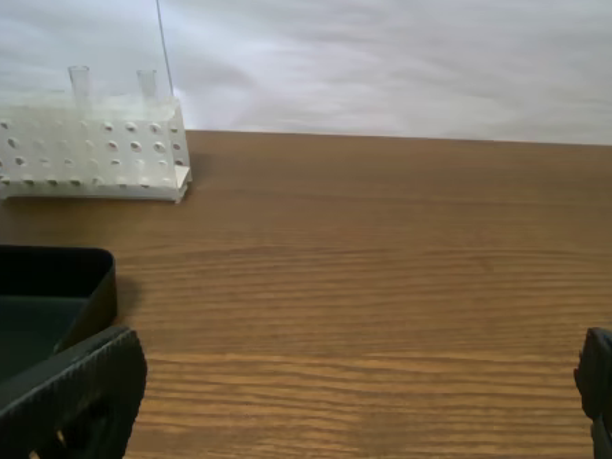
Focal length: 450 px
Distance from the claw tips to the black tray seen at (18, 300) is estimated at 0.344 meters.
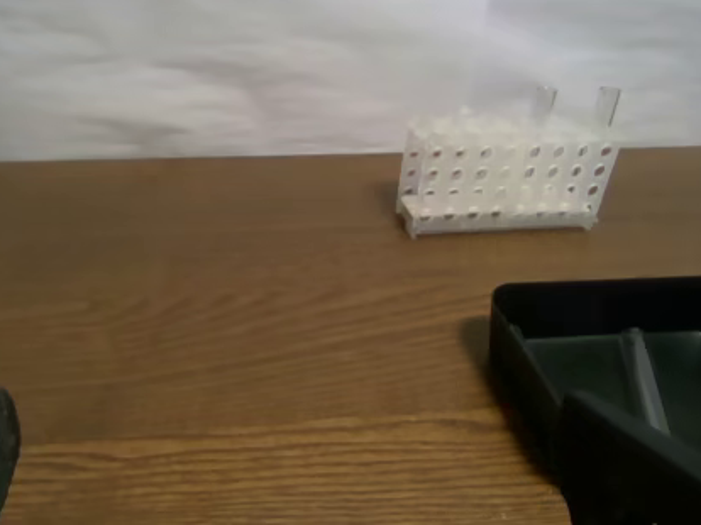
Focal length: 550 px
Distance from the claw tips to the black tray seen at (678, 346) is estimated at 0.385 meters.
